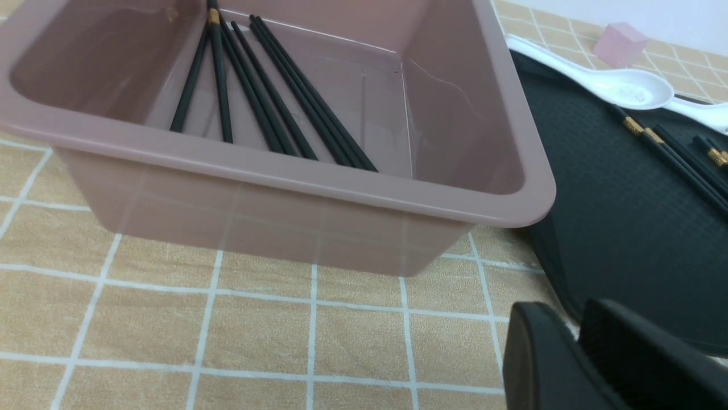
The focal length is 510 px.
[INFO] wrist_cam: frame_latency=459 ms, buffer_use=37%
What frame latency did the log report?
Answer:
459 ms
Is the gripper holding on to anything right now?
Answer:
No, the gripper doesn't appear to be holding anything.
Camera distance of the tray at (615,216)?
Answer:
Its depth is about 370 mm.
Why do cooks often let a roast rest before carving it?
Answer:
Resting helps the meat hold on to its juices when it is cut.
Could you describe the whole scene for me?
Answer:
A pinkish-brown plastic bin holding several thin black sticks sits on a tan tile-patterned surface with pale grid lines. To its right is a black tray with white spoons and more dark sticks with gold-coloured bands, and a small pink block sits near the top right. Dark gripper fingers reach in from the bottom right corner.
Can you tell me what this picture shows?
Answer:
It shows a pinkish-brown bin with black chopstick-like sticks in it, next to a black tray with white spoons and more dark sticks, on a tan surface with a white grid.
